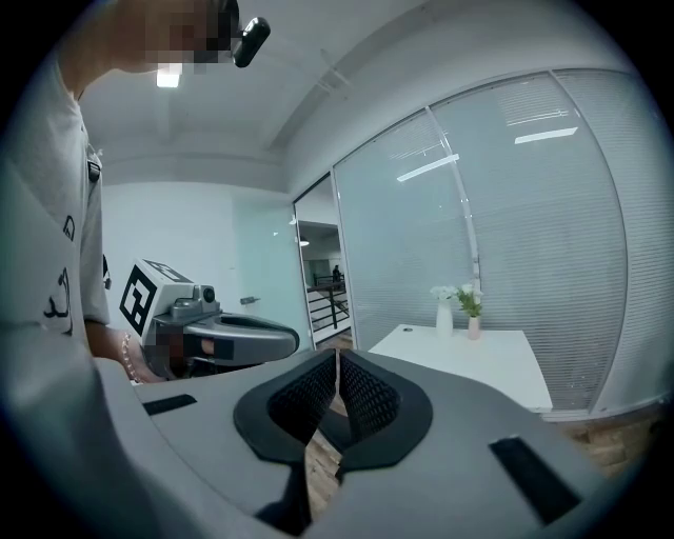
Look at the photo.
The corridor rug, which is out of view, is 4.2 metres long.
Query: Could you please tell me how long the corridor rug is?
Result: 4.2 metres
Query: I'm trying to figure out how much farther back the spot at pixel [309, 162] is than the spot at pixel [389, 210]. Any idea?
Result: 0.6 m
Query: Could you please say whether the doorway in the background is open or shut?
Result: The doorway is open.
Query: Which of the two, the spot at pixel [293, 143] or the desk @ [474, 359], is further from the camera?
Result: the spot at pixel [293, 143]
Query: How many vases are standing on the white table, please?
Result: Two vases
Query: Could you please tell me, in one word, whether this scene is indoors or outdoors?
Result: Indoors
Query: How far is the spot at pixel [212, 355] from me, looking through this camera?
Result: 0.1 m
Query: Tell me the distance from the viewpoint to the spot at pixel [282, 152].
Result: 2.1 m
